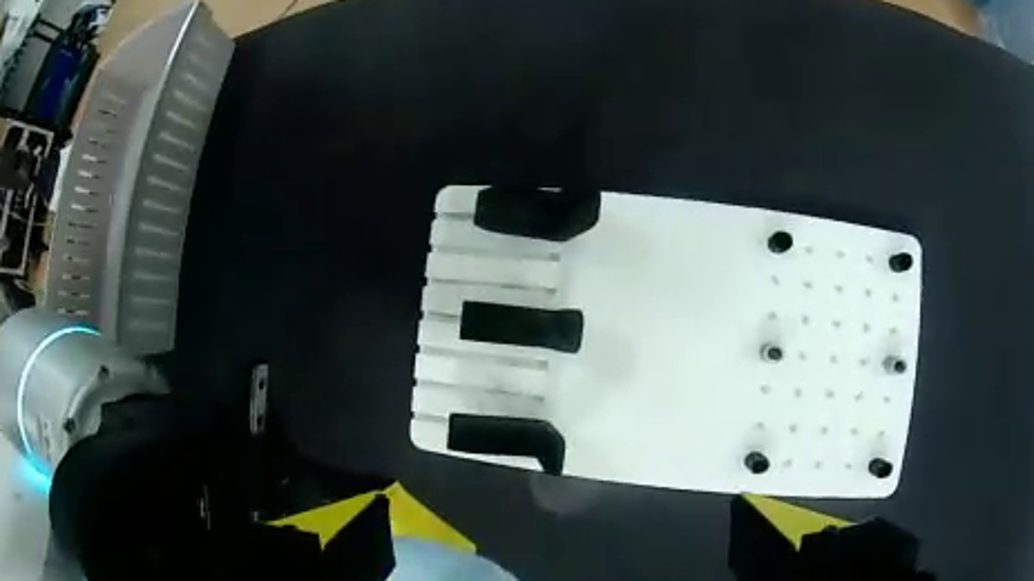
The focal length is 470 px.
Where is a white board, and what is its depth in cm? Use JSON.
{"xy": [668, 394], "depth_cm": 24.8}
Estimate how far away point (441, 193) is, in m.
0.265
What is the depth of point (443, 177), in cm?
27.2
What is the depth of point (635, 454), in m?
0.250
